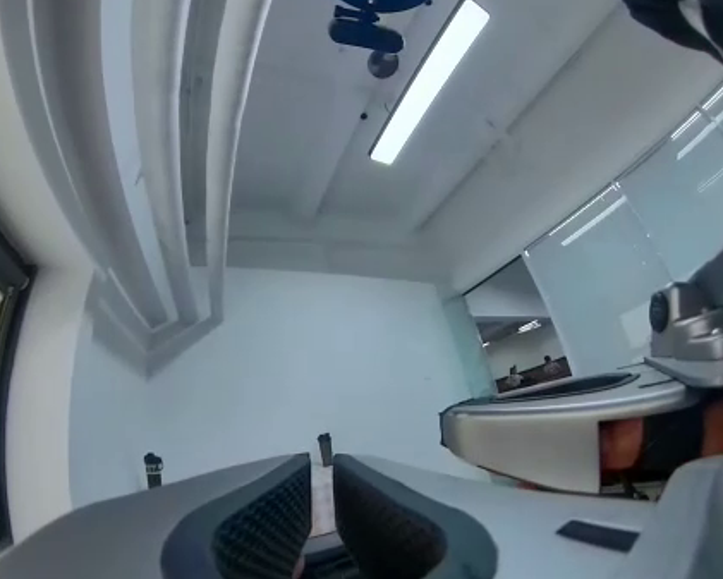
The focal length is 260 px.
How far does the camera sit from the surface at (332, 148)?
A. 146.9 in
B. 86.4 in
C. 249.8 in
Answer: B. 86.4 in
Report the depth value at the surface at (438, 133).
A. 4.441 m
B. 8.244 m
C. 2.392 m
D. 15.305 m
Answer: C. 2.392 m
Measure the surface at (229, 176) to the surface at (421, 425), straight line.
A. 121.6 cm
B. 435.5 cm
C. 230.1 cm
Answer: C. 230.1 cm
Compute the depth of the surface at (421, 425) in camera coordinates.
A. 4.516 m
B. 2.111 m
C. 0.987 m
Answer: B. 2.111 m
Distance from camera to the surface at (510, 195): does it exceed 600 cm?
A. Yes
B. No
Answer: B. No
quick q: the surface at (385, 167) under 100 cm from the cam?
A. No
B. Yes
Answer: A. No
